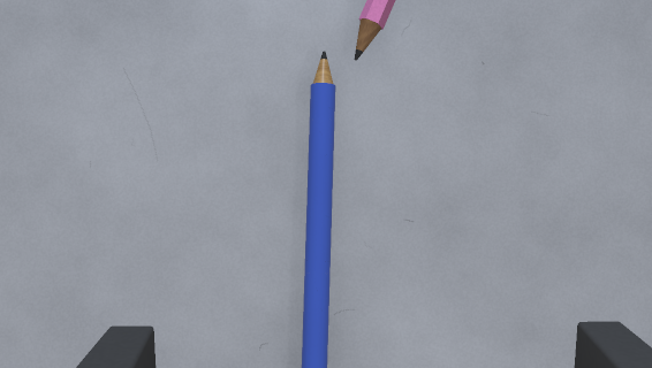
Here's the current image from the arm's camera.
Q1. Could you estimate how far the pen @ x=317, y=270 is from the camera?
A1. 9.8 inches

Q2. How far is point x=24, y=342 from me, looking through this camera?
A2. 9.9 inches

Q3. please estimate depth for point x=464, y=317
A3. 10.1 inches

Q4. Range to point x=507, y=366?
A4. 10.1 inches

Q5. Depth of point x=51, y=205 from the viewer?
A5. 10.1 inches

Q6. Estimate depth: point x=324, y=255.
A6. 9.8 inches

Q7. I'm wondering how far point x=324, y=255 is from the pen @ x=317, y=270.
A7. 0.2 inches

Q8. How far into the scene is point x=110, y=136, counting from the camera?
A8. 10.2 inches

